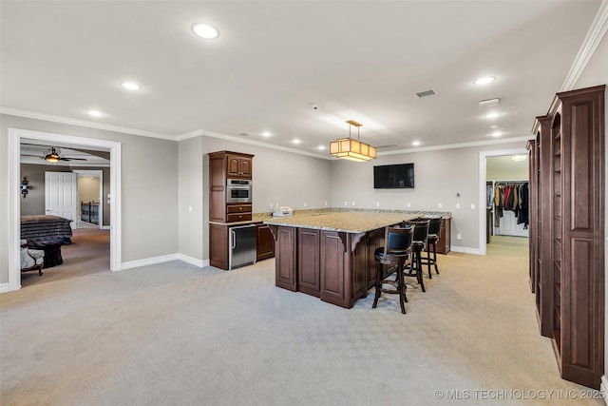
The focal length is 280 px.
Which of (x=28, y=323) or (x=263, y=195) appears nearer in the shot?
(x=28, y=323)

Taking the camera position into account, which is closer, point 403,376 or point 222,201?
point 403,376

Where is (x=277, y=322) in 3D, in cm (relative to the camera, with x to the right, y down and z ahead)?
(-28, 130, 302)

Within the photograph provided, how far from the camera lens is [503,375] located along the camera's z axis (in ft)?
7.00

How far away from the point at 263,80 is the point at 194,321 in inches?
107

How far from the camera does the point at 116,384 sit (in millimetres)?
2041

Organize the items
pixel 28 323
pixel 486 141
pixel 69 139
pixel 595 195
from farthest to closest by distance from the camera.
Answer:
pixel 486 141, pixel 69 139, pixel 28 323, pixel 595 195

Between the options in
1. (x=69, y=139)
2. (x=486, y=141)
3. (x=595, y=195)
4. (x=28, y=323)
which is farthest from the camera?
(x=486, y=141)

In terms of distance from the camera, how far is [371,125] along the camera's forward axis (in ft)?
15.9

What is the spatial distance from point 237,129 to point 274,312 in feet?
11.1

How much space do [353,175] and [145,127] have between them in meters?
5.51

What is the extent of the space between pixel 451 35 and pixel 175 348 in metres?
3.48

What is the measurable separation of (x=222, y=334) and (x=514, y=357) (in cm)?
263

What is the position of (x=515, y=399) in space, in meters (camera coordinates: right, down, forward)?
(1.43, 1.33, 1.88)

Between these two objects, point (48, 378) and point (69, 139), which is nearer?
point (48, 378)

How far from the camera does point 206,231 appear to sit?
5.38 m

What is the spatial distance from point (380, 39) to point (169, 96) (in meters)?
2.61

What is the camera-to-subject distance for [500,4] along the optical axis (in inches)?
69.9

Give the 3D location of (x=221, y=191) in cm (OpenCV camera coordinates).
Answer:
(-153, -21, 517)

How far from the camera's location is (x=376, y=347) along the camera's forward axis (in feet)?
8.32

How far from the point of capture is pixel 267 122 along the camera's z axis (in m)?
4.64

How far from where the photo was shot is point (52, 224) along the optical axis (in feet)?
22.6

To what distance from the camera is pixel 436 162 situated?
6.92 meters
